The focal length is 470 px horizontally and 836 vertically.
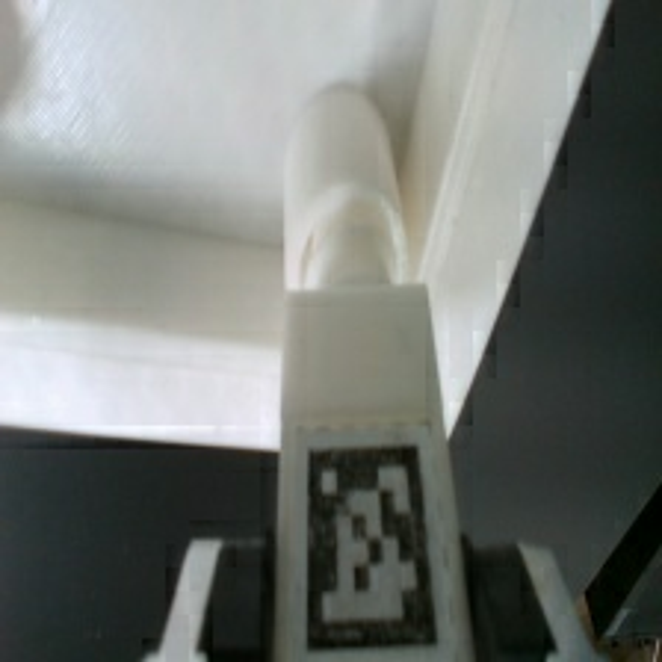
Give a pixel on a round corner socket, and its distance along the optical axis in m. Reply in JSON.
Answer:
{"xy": [347, 184], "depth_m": 0.110}

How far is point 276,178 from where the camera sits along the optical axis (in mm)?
140

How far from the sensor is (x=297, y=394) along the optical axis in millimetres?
79

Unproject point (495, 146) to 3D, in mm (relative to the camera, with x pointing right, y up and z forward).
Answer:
(38, 24, 112)

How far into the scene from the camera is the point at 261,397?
5.54 inches

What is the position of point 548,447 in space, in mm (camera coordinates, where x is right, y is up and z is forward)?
(98, -32, 217)

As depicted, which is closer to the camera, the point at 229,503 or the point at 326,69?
the point at 326,69

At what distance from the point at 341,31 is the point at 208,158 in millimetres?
43

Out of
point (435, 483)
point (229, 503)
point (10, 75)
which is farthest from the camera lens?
point (229, 503)

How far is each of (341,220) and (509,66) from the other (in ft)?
0.138

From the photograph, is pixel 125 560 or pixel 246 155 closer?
pixel 246 155

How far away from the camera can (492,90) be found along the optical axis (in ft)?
0.348

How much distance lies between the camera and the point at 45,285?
125mm

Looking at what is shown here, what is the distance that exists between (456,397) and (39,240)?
0.412 feet

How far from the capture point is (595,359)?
0.194 meters

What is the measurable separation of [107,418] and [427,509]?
10.4cm

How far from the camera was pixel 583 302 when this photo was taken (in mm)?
179

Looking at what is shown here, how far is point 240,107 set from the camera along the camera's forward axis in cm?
13.0
